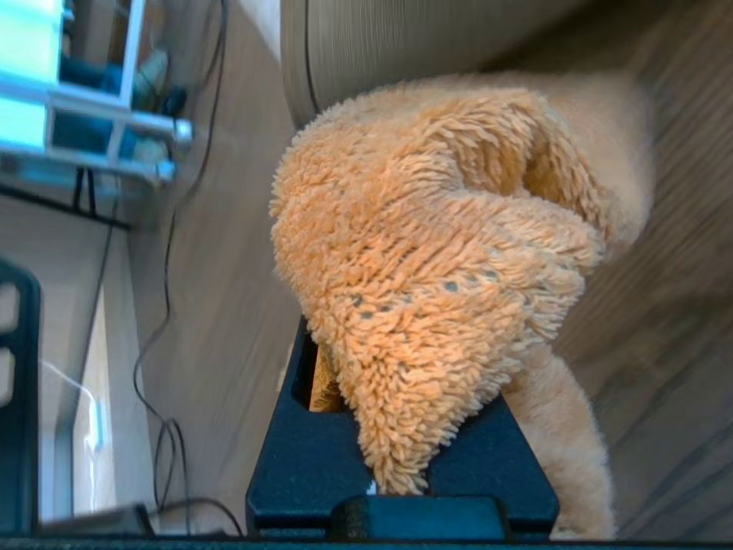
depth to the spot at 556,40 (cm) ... 40.4
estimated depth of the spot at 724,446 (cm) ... 28.8
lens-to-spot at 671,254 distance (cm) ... 32.0
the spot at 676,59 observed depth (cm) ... 32.9
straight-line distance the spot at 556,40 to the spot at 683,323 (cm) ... 24.0
